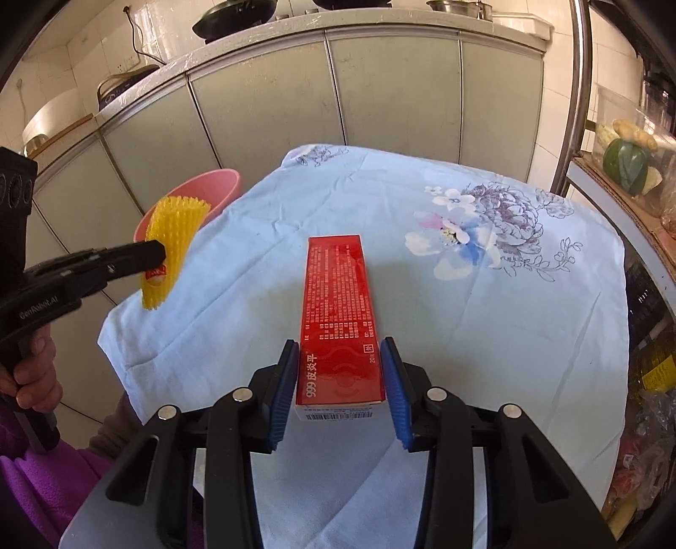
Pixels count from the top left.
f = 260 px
Query: Guess how far the blue floral cloth is from the lens. Roughly is fine.
Result: 203 mm
Query: Quick check: width of the red carton? Roughly is fine.
Result: 38 mm
